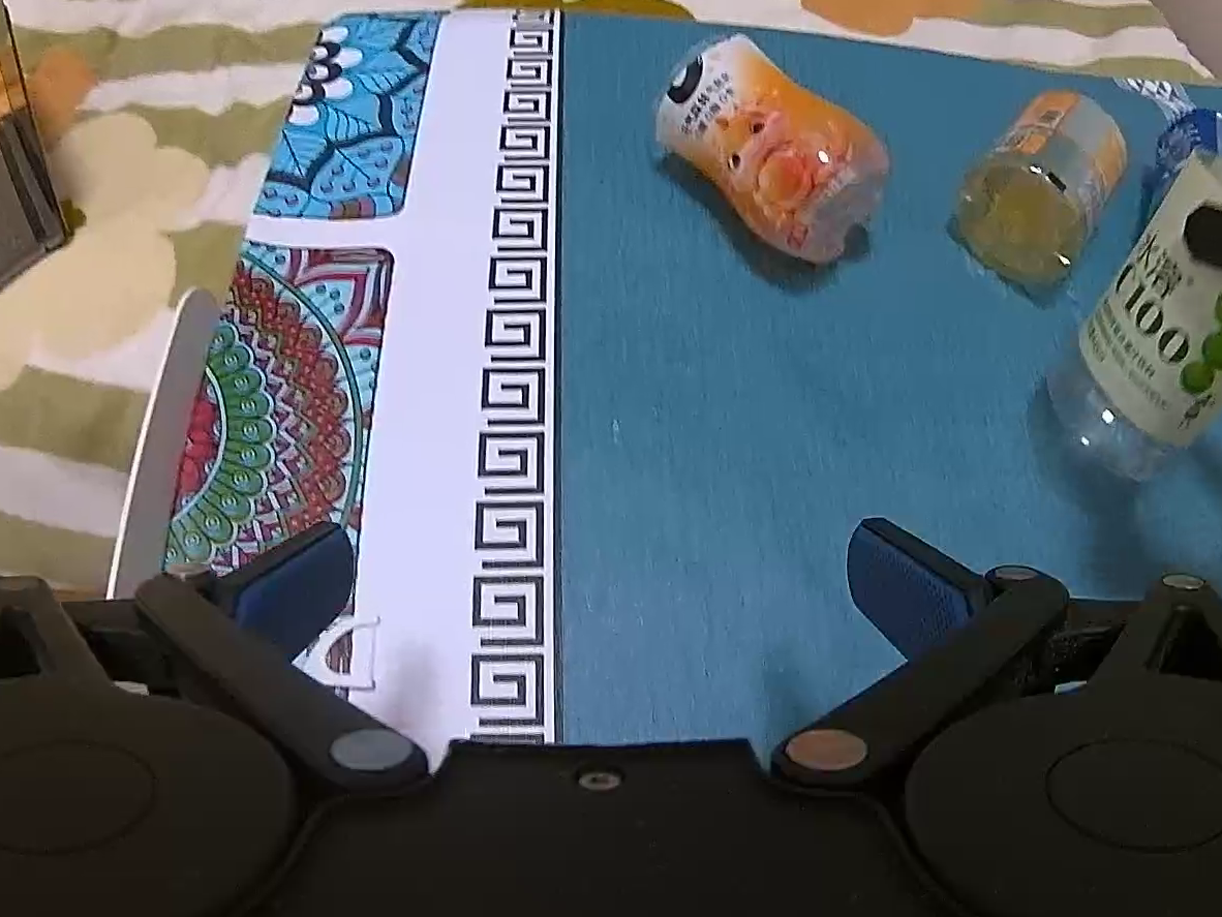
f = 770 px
### Scanning the photo from the right edge inward, does the orange-label cup at [771, 164] show up later than the yellow-orange cup at [1045, 175]?
Yes

### Which of the orange-label cup at [771, 164] or the yellow-orange cup at [1045, 175] would come nearer the other if slid leftward in the camera's view?
The yellow-orange cup

